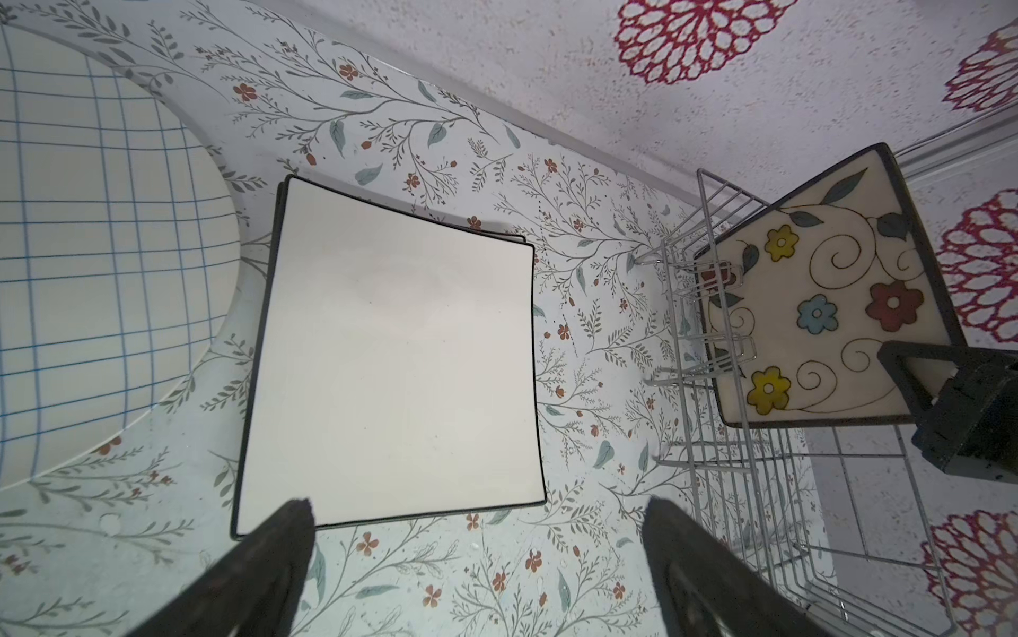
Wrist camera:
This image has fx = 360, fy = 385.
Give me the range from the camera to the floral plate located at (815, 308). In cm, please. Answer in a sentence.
The camera is separated from the floral plate located at (815, 308) by 33.7 centimetres.
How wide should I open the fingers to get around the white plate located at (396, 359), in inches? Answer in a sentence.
The estimated width of the white plate located at (396, 359) is 8.4 inches.
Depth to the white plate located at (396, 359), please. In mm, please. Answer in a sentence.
The depth of the white plate located at (396, 359) is 278 millimetres.
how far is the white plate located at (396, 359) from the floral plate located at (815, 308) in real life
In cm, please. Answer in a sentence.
Measured point to point, the floral plate located at (815, 308) and the white plate located at (396, 359) are 39.0 centimetres apart.
